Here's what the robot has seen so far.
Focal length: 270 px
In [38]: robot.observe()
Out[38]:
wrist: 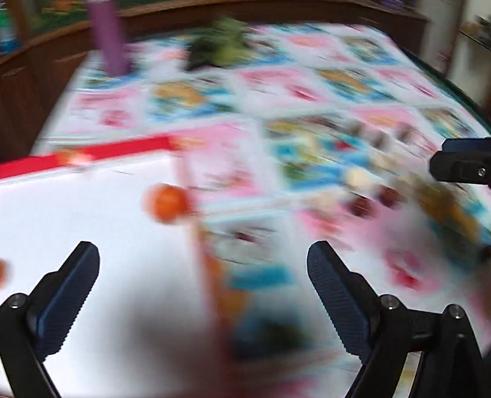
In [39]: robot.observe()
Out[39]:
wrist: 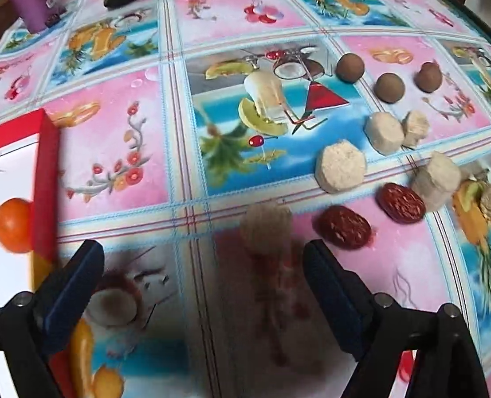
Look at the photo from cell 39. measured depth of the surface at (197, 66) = 19 cm
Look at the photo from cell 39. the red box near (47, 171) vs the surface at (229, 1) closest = the red box near (47, 171)
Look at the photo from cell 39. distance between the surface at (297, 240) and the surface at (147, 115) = 13 cm
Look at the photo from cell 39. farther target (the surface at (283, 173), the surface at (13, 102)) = the surface at (13, 102)
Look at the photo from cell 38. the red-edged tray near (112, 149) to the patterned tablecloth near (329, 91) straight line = 33 cm
